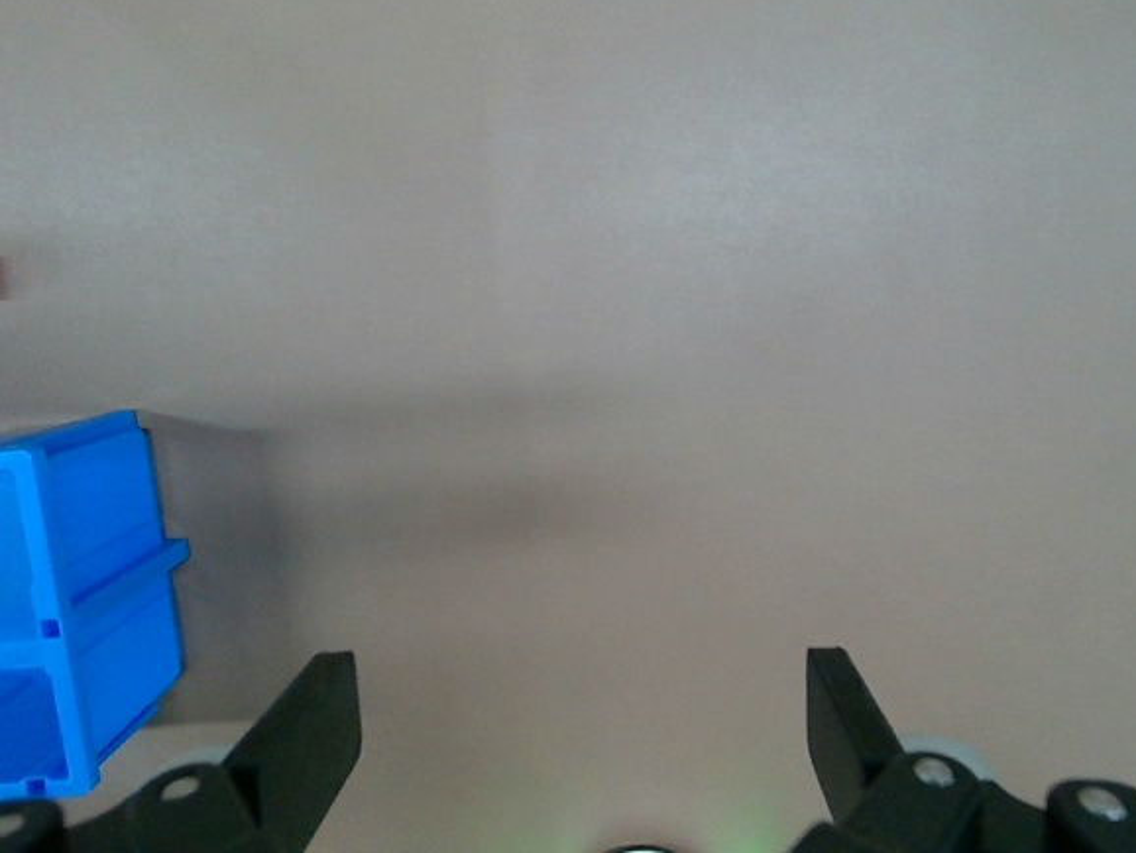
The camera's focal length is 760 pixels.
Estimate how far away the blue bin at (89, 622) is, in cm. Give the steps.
Real size ≈ 26.1 cm
Opposite edges: (94, 419), (94, 785)
Size in the image = 785 − 419 = 366 px
Distance from the camera = focal length × real size / size in the image = 760 × 26.1 / 366 = 54.2 cm
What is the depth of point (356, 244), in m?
0.62
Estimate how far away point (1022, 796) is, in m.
0.69
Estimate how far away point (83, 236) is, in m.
0.61
